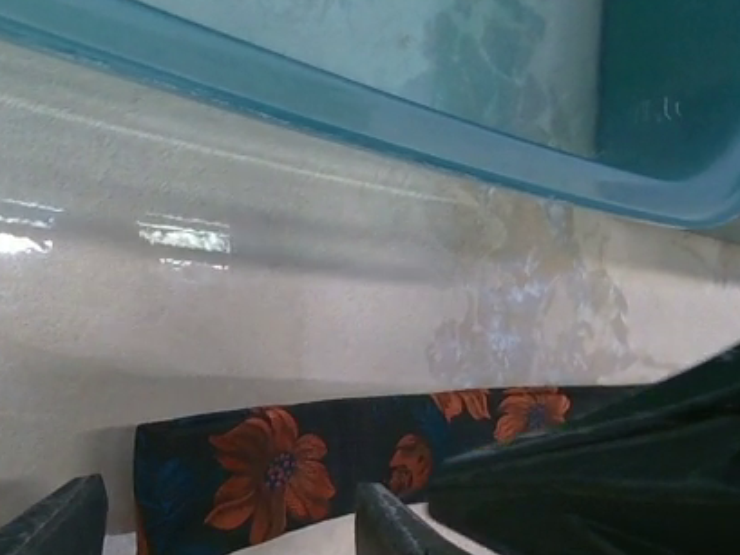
The side offset from the fingertips to the translucent teal container at pixel 626,76 works out to 6 inches to the right.
The gripper's remaining advance to be level with the translucent teal container at pixel 626,76 is 8 inches.
